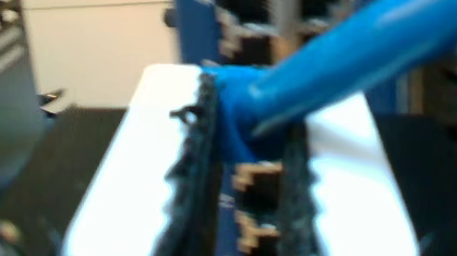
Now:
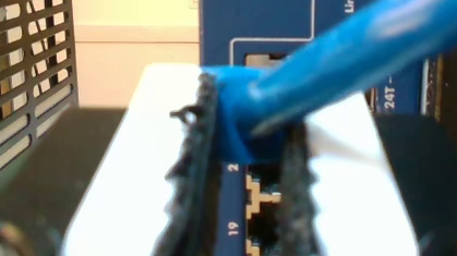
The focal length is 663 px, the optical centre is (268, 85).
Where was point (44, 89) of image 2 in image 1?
out of view
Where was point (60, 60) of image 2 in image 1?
[9, 19]
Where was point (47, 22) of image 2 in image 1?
out of view
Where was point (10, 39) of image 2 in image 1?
out of view
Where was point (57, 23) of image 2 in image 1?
out of view
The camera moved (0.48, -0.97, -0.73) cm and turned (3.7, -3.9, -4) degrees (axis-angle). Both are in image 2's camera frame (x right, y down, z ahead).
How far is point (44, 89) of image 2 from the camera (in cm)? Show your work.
Match in image 1: out of view, so can't triangulate
Estimated depth ≈ 48.4 cm
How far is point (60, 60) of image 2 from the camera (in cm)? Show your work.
Match in image 1: (9, 19)
Lens distortion: small
Without the rotation = (9, 19) rotated by (-3.7, 3.9, 4) degrees = (64, 47)
Disparity in y = 47 − 60 = -13 px
Pixels from centre = 47 − 85 = -38 px
Depth = (focal length × move down − pixels from centre × move ahead) ÷ disparity = (663 × (-0.97) − (-38) × (-0.73)) ÷ (-13) = (-643.11 − 27.74) ÷ (-13) = -670.85 ÷ (-13) = 51.6 cm
